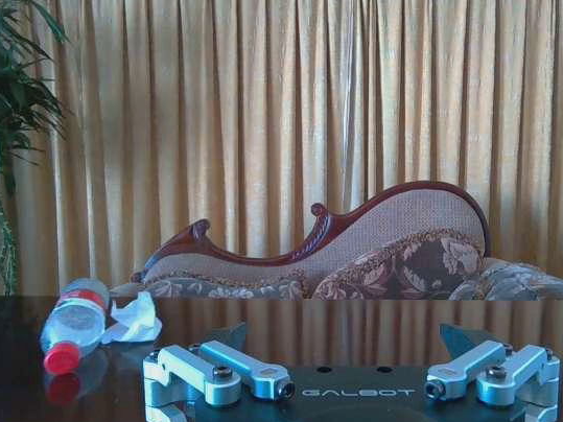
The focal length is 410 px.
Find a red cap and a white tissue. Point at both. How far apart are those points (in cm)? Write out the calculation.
Red cap: at (63, 358), depth ≈ 43.6 cm
White tissue: at (137, 325), depth ≈ 53.8 cm
Offset in the image plane ≈ 3.7 cm
Depth offset = 53.8 − 43.6 = 10.2 cm
Total distance = √(offset in the image plane² + depth offset²) = √(3.7² + 10.2²) = 10.9 cm
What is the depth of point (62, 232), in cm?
247.5
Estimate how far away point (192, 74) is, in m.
2.406
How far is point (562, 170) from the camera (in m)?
2.438
